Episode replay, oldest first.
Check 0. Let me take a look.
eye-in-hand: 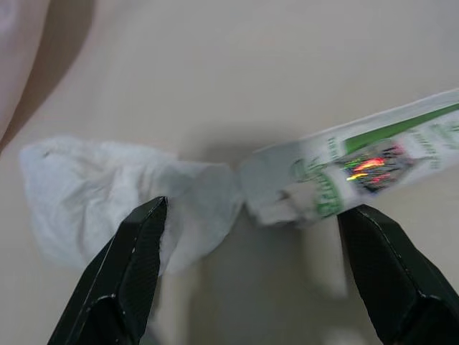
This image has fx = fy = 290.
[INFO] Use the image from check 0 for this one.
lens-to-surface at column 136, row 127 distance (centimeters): 11.5
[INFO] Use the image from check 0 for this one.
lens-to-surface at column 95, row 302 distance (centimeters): 6.3
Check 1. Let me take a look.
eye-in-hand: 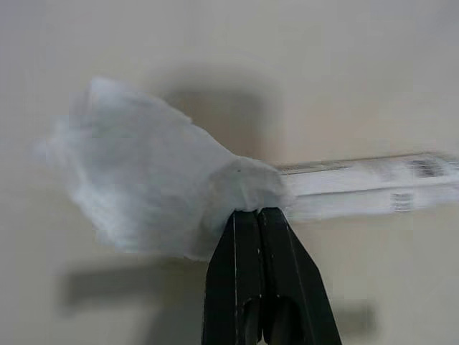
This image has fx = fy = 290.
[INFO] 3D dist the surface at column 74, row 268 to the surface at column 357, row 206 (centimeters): 10.2
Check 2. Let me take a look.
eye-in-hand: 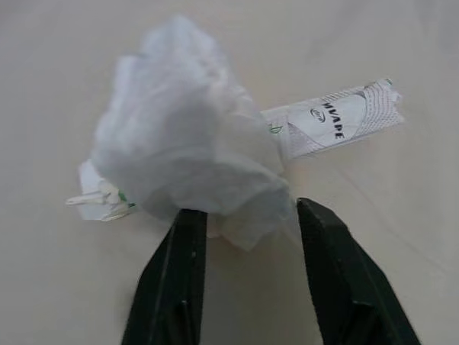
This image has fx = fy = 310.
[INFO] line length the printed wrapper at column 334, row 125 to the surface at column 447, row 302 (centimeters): 8.2
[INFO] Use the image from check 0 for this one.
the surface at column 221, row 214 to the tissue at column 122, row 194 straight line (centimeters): 3.7
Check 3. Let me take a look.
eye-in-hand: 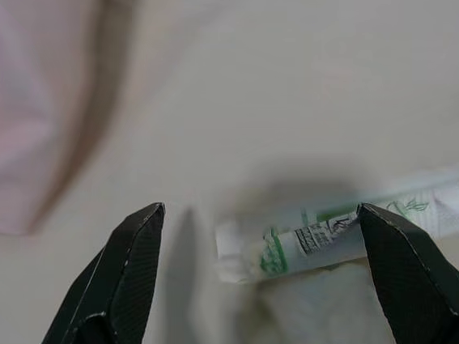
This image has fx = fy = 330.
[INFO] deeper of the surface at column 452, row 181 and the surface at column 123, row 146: surface at column 123, row 146
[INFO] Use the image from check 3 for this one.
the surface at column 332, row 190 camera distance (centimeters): 13.3
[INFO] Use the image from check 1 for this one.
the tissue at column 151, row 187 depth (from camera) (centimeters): 8.7
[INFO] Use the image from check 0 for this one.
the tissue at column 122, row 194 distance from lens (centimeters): 10.6
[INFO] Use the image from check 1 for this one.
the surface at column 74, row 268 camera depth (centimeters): 9.3
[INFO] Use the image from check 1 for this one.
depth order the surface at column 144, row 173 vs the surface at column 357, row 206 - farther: surface at column 357, row 206
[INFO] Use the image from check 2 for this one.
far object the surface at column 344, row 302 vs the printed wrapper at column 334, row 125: printed wrapper at column 334, row 125
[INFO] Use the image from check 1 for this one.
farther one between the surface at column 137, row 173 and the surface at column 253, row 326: surface at column 137, row 173
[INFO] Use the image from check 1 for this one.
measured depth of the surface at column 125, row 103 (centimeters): 8.9
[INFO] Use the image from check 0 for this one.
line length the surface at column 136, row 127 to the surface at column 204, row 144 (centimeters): 2.8
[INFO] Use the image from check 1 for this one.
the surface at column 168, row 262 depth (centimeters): 9.3
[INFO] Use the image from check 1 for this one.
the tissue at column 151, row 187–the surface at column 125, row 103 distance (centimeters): 2.7
